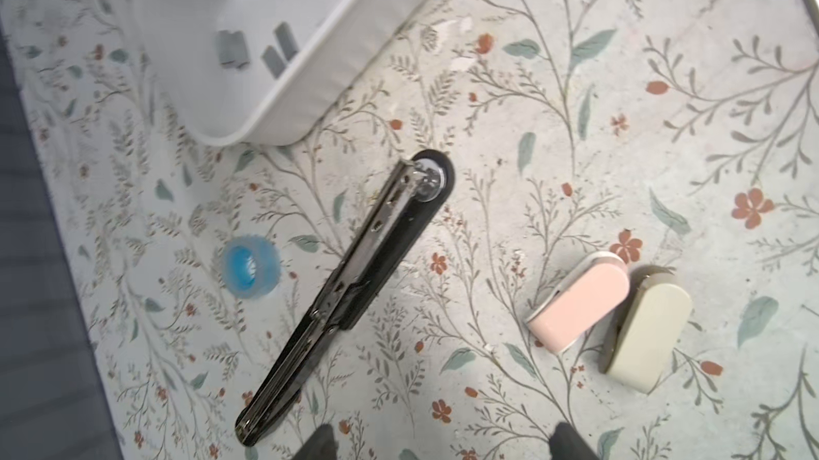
<question>Is the stapler seen at (354,289) too wide to fit in a gripper that opens to 2 centimetres?
A) Yes
B) No</question>
<answer>A</answer>
<question>is the stapler seen at (354,289) down or up from the staples seen at (232,48) in the frame
A) up
B) down</question>
<answer>B</answer>
<question>Give the horizontal direction the staples seen at (232,48) has to move in to be centred in the image.
A) left
B) right</question>
<answer>B</answer>
<question>Relative to the staples seen at (232,48), how far left/right, up/down and forward/back is the white tray seen at (321,58), using the camera's directions?
A) left 10.6 centimetres, down 5.0 centimetres, back 8.2 centimetres
B) right 10.6 centimetres, down 5.0 centimetres, back 8.2 centimetres
C) right 10.6 centimetres, up 5.0 centimetres, back 8.2 centimetres
D) left 10.6 centimetres, up 5.0 centimetres, back 8.2 centimetres</question>
<answer>B</answer>
